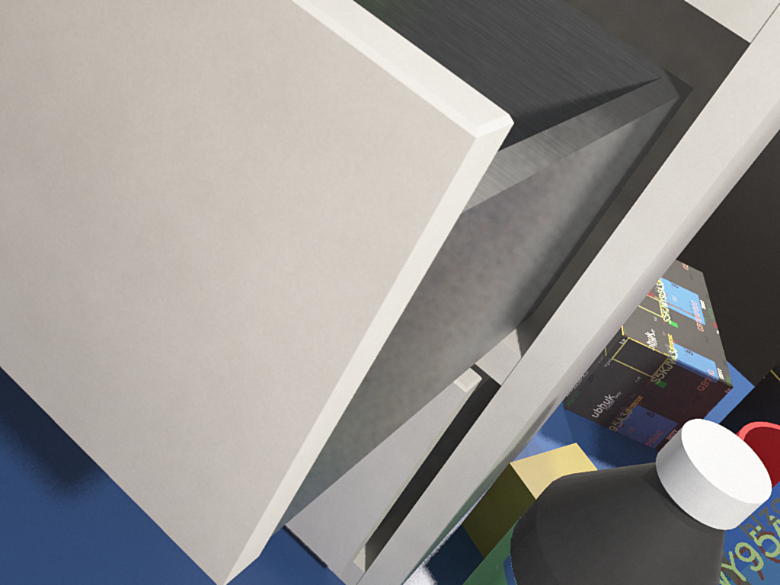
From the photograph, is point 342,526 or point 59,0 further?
point 342,526

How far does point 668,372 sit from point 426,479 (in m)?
0.177

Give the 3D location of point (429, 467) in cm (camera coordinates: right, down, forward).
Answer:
(1.7, 7.6, 38.4)

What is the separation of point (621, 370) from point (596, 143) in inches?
13.21

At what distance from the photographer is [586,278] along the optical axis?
0.270 metres

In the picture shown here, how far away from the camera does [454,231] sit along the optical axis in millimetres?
149

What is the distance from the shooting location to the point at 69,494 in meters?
0.354

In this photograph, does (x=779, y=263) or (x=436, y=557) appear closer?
(x=436, y=557)

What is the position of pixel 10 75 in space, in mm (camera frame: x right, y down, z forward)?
(-71, -41, 165)

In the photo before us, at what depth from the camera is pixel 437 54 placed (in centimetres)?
29.5

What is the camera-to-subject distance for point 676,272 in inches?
23.16

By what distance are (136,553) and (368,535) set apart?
92 millimetres

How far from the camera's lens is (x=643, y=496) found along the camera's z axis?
0.262 meters

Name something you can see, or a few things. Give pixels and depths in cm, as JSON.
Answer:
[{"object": "box", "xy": [658, 365], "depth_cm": 50.7}]

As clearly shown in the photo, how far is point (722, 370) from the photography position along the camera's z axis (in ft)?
1.692

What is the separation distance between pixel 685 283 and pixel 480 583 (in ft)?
1.117

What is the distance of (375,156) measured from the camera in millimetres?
127

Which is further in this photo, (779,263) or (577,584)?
(779,263)
